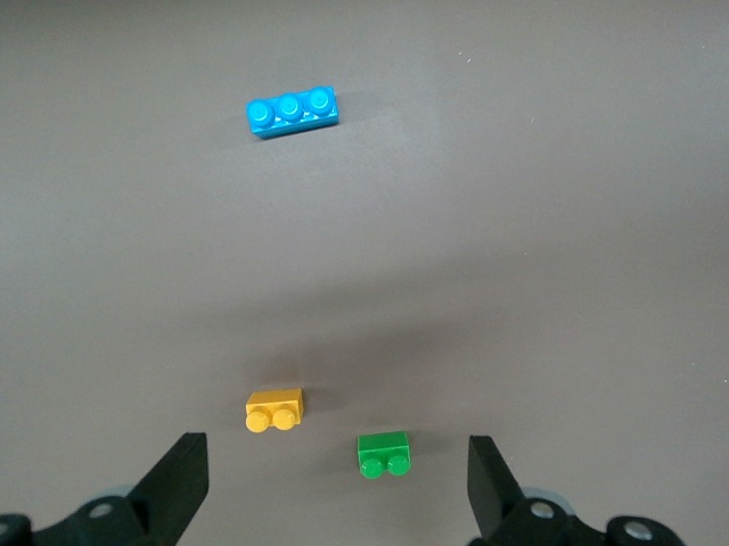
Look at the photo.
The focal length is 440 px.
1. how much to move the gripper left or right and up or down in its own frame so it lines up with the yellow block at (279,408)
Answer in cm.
Left by 9.5 cm, down by 12.4 cm.
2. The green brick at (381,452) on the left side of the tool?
No.
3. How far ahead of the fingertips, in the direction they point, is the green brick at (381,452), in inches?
14.3 in.
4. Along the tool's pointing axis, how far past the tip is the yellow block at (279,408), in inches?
13.7 in.
